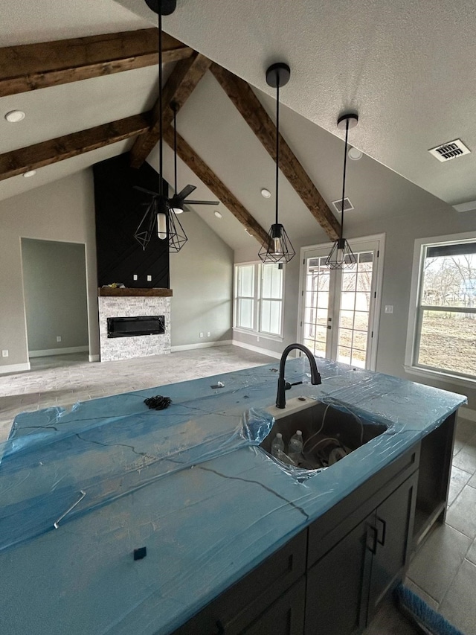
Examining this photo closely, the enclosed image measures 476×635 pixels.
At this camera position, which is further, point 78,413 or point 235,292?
point 235,292

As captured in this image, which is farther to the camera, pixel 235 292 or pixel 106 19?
pixel 235 292

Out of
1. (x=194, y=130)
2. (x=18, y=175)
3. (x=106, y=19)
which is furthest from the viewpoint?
(x=194, y=130)

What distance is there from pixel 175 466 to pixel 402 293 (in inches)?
156

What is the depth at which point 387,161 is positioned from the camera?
7.34 ft

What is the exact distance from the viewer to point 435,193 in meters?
2.78

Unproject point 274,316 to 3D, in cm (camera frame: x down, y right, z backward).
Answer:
(-3, 83, -632)

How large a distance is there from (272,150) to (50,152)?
276 centimetres

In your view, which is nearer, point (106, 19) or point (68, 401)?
point (106, 19)

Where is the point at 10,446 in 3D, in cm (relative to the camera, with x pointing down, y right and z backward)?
(52, -93, -111)

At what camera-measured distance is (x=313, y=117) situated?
1898 mm

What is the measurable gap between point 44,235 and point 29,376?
8.22ft

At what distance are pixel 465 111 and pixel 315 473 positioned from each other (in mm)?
2089

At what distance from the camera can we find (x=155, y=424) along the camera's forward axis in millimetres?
1338

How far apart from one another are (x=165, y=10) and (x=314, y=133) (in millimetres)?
2562

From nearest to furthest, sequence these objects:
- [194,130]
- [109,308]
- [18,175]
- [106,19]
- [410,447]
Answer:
[410,447] → [106,19] → [18,175] → [194,130] → [109,308]

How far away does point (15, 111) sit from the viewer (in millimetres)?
2432

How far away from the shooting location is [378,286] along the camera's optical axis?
13.6 feet

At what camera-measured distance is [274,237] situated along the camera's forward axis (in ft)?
6.25

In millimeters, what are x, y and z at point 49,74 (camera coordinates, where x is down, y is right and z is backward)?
(-1836, -1423, -2062)

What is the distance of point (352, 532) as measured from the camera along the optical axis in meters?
0.99

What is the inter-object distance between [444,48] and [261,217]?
4.16 metres

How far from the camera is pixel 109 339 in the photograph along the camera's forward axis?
5.60 meters
